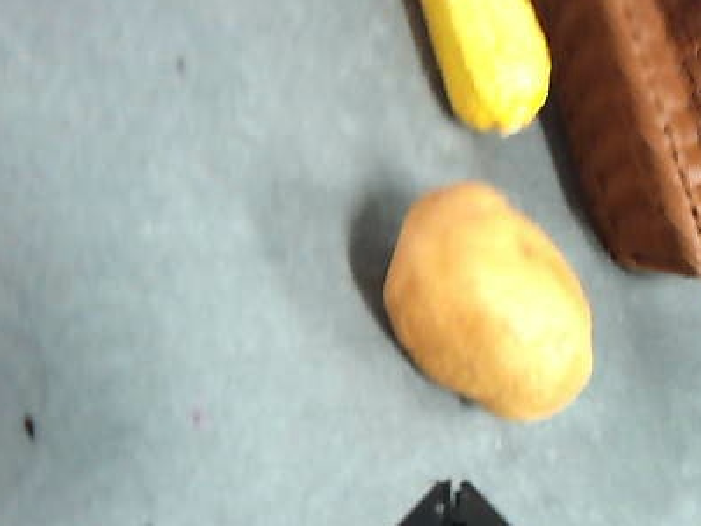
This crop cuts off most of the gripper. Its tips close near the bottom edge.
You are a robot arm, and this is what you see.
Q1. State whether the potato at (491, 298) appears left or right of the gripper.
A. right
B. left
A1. A.

